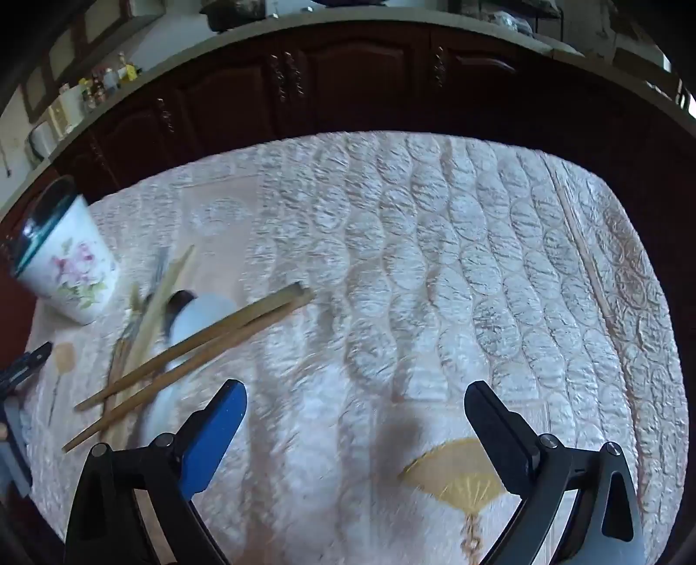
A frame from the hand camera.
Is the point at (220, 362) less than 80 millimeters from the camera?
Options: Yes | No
No
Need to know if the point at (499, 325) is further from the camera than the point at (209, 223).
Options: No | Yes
No
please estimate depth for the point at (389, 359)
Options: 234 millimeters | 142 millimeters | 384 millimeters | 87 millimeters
142 millimeters
